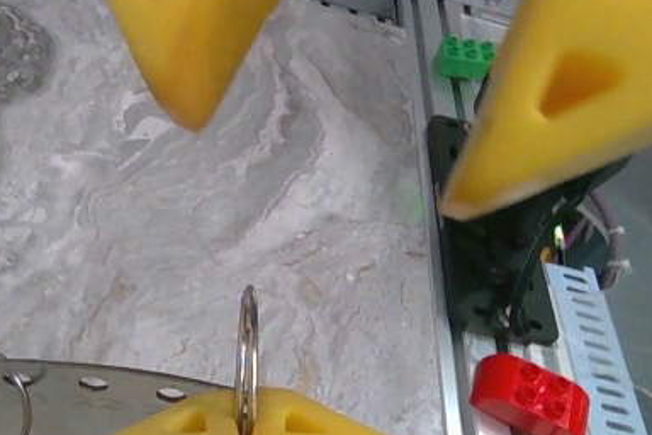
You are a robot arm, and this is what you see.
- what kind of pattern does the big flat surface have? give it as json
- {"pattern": "marbled"}
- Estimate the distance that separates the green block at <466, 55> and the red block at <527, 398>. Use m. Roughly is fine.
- 0.33 meters
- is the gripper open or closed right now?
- it's open, with its yellow fingers spread well apart.
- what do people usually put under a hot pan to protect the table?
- a trivet or pot holder
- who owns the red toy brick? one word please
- unknown
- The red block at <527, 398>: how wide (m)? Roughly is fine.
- 0.04 meters
